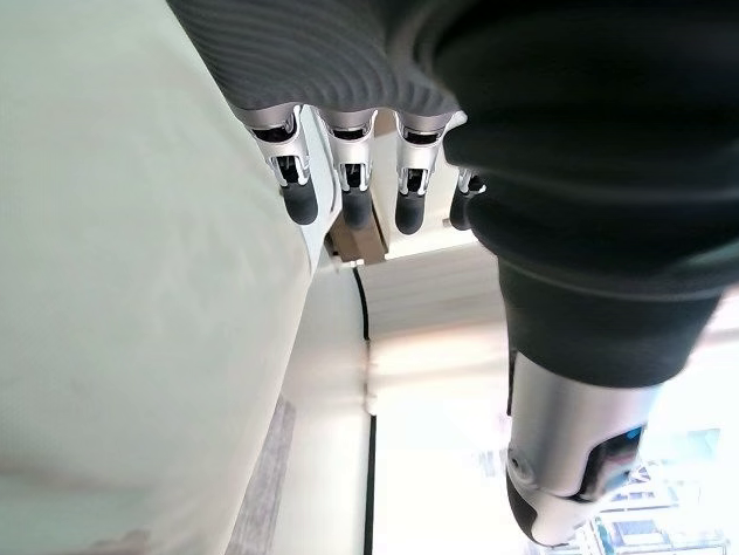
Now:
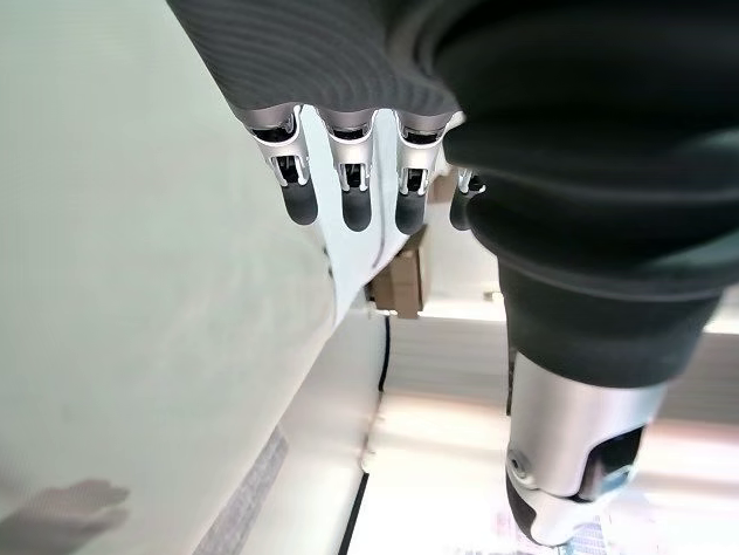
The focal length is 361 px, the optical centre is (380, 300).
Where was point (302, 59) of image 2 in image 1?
on the gripper
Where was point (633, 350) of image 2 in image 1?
on the gripper
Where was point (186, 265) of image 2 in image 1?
[150, 207]
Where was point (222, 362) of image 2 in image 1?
[218, 308]
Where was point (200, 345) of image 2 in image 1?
[191, 293]
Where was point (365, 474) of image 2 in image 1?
[372, 417]
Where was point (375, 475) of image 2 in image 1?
[382, 416]
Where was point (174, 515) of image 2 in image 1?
[216, 462]
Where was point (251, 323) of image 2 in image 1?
[235, 266]
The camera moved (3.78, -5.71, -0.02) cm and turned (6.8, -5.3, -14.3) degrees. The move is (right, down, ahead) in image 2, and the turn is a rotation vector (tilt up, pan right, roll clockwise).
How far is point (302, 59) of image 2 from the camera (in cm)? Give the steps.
Same point in image 1: it moves with the camera, so can't triangulate
Estimated depth: about 7.0 cm
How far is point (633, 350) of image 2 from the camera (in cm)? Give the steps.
Same point in image 1: it moves with the camera, so can't triangulate
Estimated depth: about 6.2 cm
